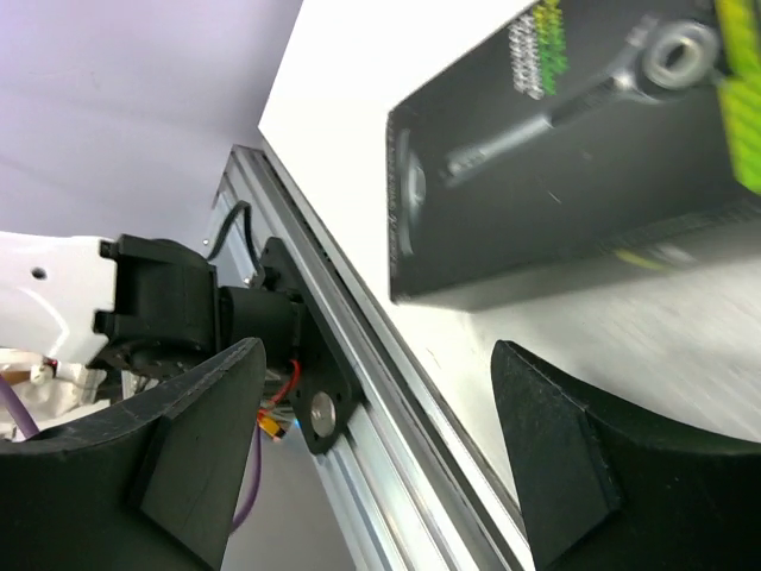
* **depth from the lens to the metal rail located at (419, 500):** 0.256 m
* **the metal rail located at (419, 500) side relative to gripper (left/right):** Right
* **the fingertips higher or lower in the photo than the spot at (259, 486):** Higher
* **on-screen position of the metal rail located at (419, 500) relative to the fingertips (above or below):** Below
